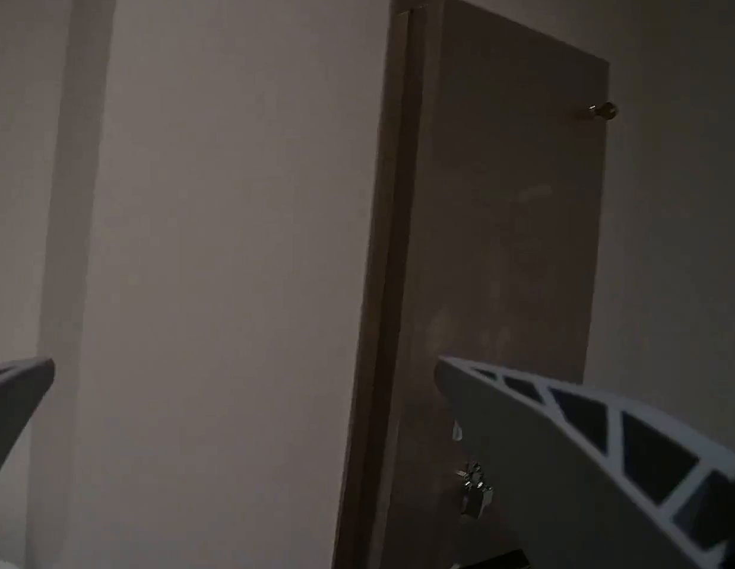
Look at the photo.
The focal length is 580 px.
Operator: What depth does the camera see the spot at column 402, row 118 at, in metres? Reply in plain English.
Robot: The spot at column 402, row 118 sits 0.595 metres from the camera.
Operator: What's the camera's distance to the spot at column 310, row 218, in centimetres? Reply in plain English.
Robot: From where the picture was taken, the spot at column 310, row 218 is about 56.1 centimetres away.
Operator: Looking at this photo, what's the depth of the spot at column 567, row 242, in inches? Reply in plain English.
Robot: Seen from the camera, the spot at column 567, row 242 lies at a depth of 28.5 inches.
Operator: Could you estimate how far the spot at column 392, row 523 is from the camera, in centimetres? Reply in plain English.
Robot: In this image, the depth of the spot at column 392, row 523 is roughly 60.9 centimetres.
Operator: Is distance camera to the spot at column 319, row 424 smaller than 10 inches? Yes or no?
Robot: No.
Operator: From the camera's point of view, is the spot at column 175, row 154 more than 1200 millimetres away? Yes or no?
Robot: No.
